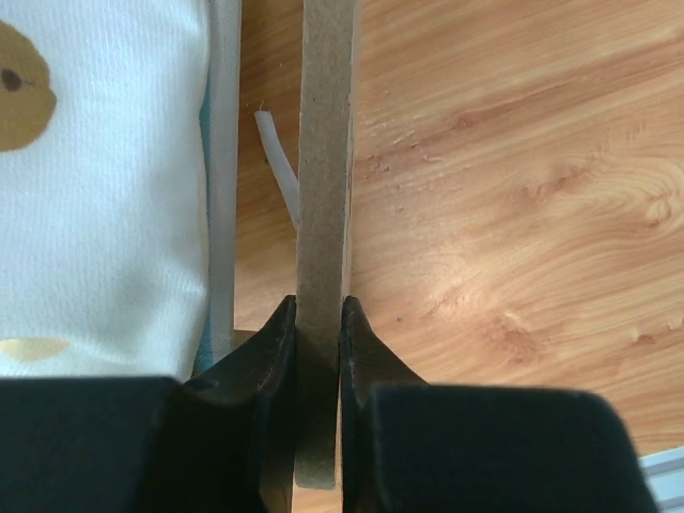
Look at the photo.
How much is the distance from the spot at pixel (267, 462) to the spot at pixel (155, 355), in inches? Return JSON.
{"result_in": 2.9}
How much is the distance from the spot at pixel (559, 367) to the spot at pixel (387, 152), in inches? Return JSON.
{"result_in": 7.3}
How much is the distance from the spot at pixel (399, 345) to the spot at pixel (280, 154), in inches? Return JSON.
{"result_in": 5.9}
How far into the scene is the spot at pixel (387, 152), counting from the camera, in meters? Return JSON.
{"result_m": 0.258}
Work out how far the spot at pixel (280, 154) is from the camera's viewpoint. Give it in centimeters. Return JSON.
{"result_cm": 26.2}
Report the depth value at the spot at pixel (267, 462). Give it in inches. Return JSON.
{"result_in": 2.7}
